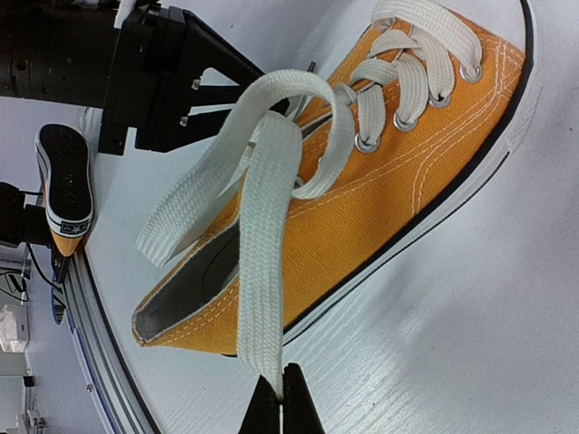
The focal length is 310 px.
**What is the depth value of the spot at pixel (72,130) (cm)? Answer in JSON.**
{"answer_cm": 43.4}

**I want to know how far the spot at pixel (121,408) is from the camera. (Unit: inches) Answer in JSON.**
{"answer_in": 9.6}

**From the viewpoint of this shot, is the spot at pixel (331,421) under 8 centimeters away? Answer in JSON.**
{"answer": false}

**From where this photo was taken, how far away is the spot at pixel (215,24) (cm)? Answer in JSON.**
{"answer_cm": 27.7}

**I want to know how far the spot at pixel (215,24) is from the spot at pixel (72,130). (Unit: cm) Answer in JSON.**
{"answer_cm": 33.2}

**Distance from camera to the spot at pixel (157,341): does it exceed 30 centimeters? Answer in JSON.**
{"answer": false}

